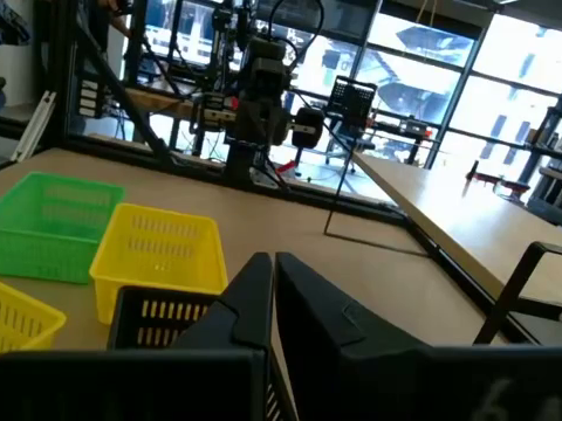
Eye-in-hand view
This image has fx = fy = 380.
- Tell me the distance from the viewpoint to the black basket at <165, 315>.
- I'd say 30.8 centimetres.
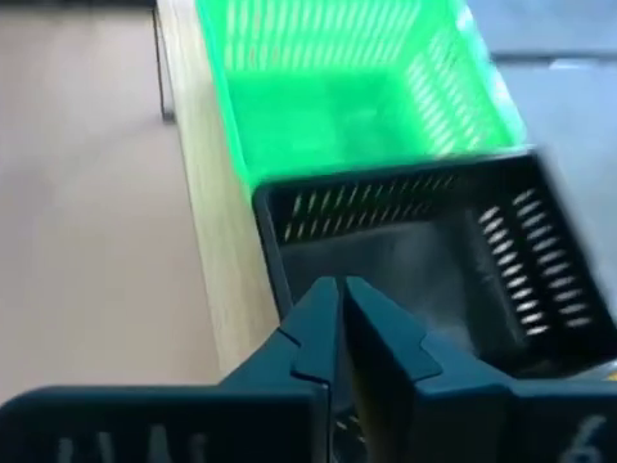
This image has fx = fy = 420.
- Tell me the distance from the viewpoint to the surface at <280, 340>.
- I'd say 7.1 centimetres.
